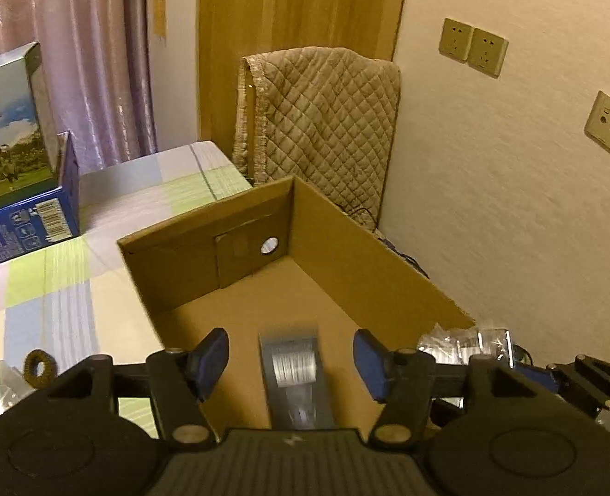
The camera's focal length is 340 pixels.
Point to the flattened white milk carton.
I don't see the flattened white milk carton anywhere in the frame.
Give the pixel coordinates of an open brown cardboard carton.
(362, 255)
